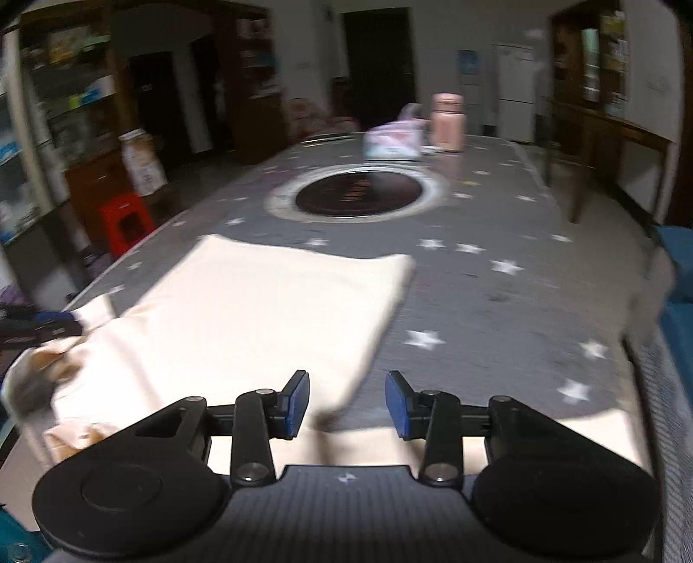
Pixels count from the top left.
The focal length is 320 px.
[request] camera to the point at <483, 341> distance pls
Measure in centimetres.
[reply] 24.7 centimeters
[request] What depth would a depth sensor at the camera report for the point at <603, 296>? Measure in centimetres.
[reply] 118.7 centimeters
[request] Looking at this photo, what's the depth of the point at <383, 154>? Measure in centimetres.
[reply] 66.8 centimeters
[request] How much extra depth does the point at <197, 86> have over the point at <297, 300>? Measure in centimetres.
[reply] 332.5 centimeters
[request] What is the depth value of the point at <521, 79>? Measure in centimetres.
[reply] 296.4 centimeters
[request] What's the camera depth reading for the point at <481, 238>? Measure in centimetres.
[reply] 37.5 centimeters
